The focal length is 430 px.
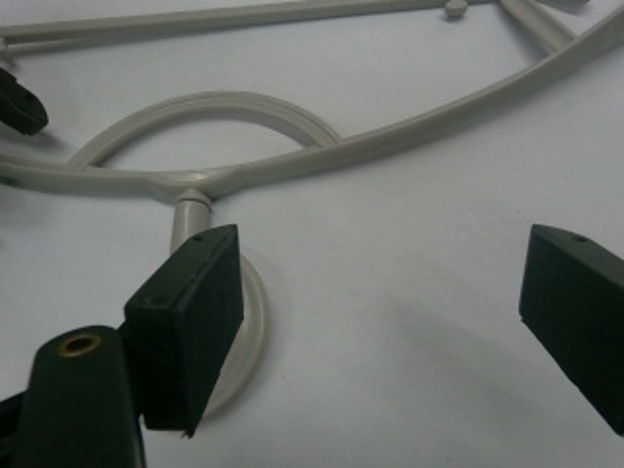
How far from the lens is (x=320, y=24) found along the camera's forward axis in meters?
0.210

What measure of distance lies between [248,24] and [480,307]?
17.7 cm

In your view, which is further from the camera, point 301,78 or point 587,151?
point 301,78

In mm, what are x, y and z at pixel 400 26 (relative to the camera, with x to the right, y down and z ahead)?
(43, -100, 201)

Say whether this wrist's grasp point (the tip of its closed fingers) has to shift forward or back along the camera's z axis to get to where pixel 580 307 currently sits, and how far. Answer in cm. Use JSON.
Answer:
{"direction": "back", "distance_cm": 3.5}

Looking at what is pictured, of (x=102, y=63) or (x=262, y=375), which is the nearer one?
(x=262, y=375)

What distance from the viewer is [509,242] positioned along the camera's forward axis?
15.2cm

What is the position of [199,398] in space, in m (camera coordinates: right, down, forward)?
(-0.019, 0.029, 0.075)

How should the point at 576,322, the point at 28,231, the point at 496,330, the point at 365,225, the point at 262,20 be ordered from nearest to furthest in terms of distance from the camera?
the point at 576,322 → the point at 496,330 → the point at 365,225 → the point at 28,231 → the point at 262,20

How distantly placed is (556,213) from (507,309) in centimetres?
4.3

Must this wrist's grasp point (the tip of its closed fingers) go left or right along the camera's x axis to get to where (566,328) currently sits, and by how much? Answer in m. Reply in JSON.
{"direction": "right", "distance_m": 0.034}

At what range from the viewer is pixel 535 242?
9.0 centimetres

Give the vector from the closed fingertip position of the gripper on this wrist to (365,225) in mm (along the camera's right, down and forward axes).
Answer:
(4, -10, 52)

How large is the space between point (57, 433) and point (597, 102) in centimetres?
20.5

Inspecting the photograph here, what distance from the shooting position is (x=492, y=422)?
0.427 feet

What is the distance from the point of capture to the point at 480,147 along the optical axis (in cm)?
16.9

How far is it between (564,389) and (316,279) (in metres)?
0.090

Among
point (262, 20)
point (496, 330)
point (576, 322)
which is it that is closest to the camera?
point (576, 322)

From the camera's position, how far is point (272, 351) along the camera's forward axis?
150mm

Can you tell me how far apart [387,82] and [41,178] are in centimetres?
16.0

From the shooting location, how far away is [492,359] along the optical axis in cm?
13.7

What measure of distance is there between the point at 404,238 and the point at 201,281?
98 mm

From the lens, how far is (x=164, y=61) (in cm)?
21.7

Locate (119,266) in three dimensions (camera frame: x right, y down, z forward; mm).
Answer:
(-76, 13, 175)

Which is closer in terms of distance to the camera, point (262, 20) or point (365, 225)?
point (365, 225)

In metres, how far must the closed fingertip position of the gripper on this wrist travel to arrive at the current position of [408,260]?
0.048

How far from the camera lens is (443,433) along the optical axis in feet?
0.430
